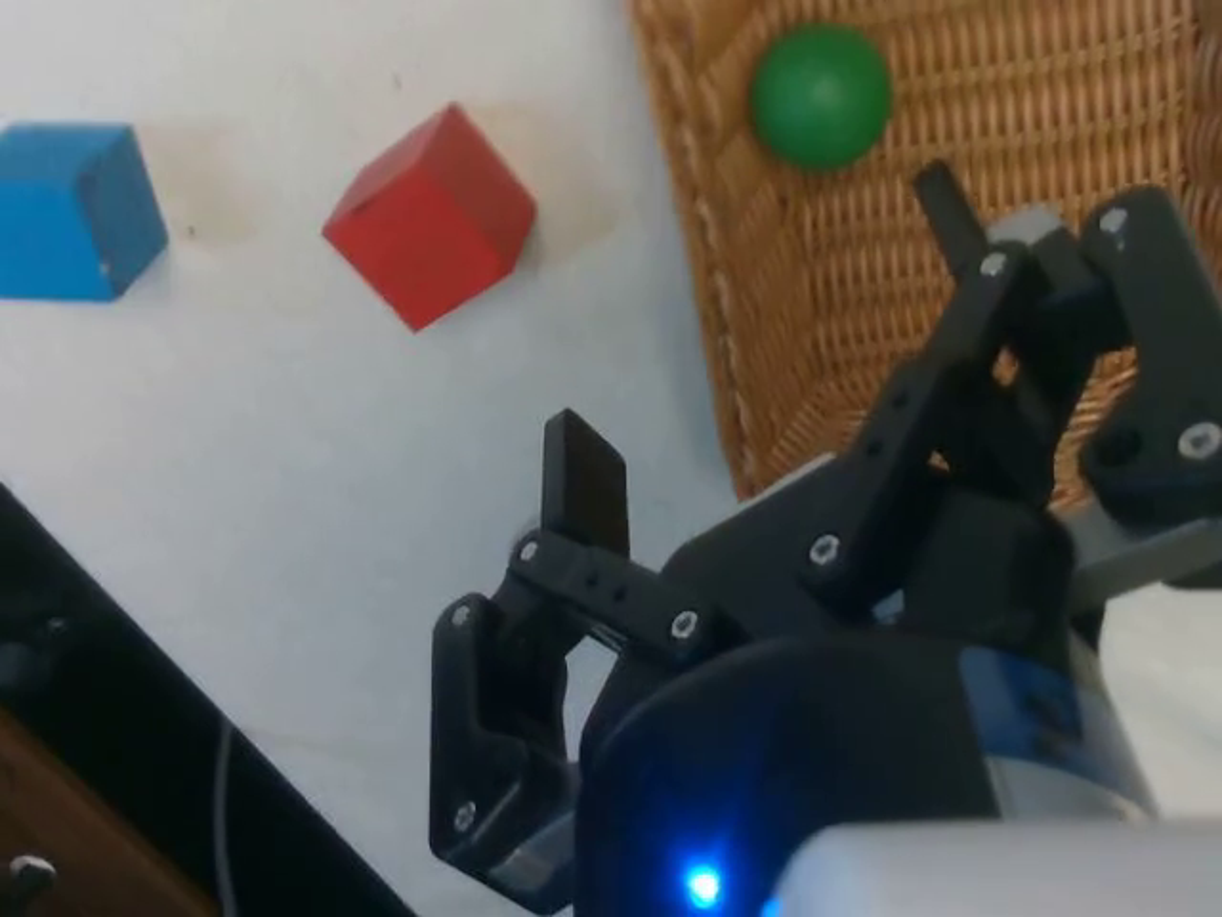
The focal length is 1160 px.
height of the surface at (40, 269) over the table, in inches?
2.0

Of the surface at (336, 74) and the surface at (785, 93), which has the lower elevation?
surface at (336, 74)

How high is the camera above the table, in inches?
15.6

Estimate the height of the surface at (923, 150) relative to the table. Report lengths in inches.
0.6

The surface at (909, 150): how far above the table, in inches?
0.6

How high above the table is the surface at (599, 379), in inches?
0.0

